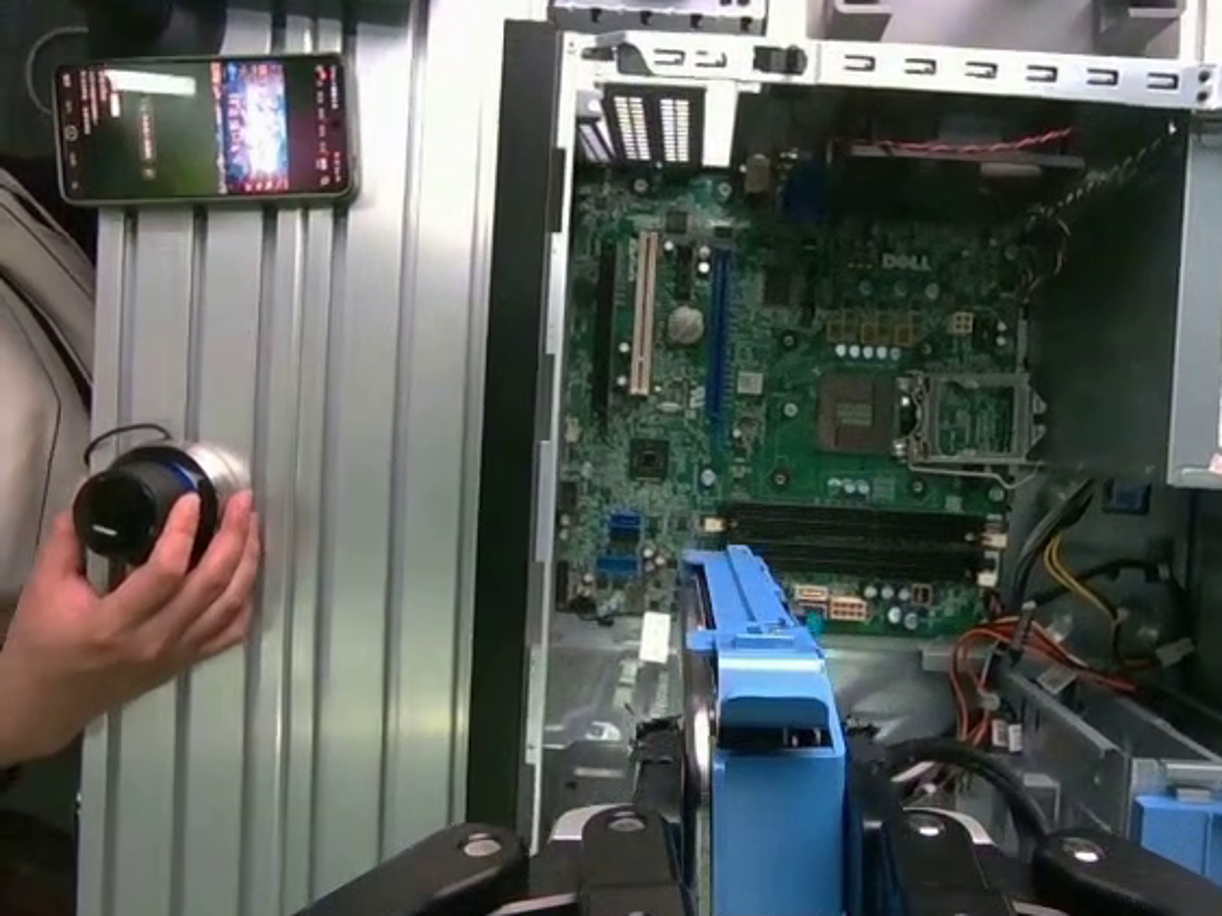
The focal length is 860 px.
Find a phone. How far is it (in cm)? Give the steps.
Pixel: (207, 131)
Edges: (55, 134), (354, 128)
Size in pixels = √((354 - 55)² + (134 - 128)²) = 299 px
Real size ≈ 16.6 cm
Depth = focal length × real size / size in pixels = 860 × 16.6 / 299 = 47.7 cm
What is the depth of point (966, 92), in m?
0.306
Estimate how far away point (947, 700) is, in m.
0.478
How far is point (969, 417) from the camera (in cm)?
46.2
